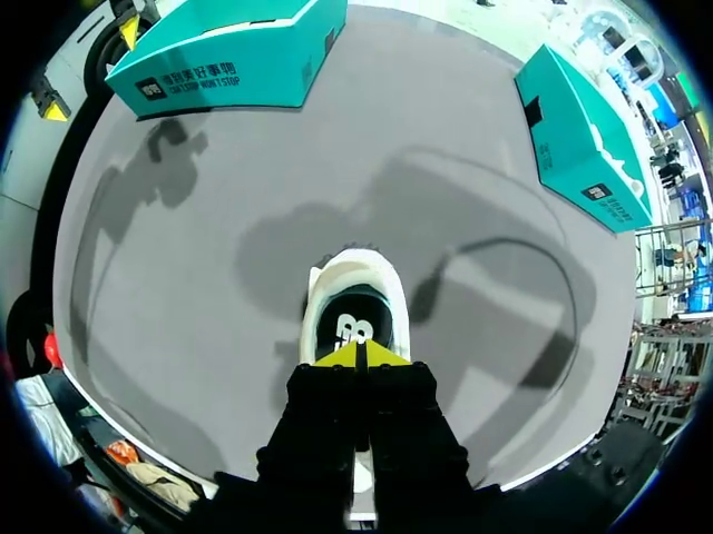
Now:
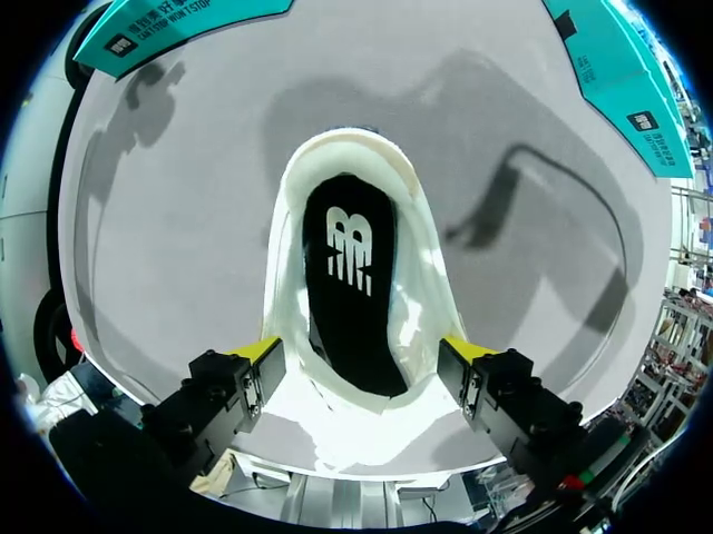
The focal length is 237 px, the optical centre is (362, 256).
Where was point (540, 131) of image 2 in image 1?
[496, 224]
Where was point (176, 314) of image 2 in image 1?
[182, 359]
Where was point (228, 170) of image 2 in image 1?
[245, 249]
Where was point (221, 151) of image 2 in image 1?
[239, 231]
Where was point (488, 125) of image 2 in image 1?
[452, 226]
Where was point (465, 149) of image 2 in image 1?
[431, 248]
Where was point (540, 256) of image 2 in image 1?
[492, 326]
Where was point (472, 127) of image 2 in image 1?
[439, 229]
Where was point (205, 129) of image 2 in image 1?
[225, 206]
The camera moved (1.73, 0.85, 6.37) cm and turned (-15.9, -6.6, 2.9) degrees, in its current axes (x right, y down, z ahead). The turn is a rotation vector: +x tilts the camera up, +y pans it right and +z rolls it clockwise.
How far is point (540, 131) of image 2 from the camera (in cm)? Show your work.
Same point in image 1: (496, 224)
Lens distortion: too large to triangulate
Estimated depth: about 17.1 cm
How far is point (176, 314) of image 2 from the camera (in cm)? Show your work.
Same point in image 1: (182, 359)
Lens distortion: too large to triangulate
Estimated depth: about 20.4 cm
